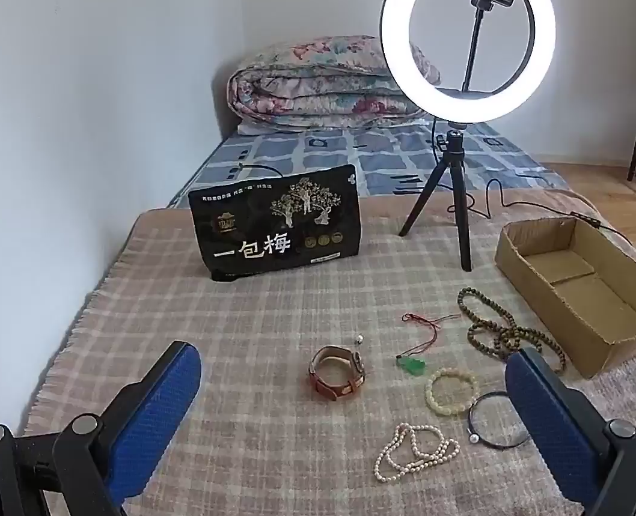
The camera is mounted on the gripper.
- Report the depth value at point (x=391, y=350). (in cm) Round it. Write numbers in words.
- Forty-one centimetres
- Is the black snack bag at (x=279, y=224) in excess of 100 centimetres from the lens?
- No
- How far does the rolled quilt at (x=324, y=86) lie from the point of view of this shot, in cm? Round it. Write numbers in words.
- One hundred seventeen centimetres
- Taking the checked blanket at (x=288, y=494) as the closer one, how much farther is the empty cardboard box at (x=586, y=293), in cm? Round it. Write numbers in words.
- Fifteen centimetres
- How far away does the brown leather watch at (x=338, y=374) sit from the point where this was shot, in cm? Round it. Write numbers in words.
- Thirty-nine centimetres
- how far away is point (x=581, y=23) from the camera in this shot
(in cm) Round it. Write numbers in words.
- One hundred twenty-nine centimetres
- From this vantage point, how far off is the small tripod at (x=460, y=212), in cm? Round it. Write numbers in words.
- Fifty-one centimetres
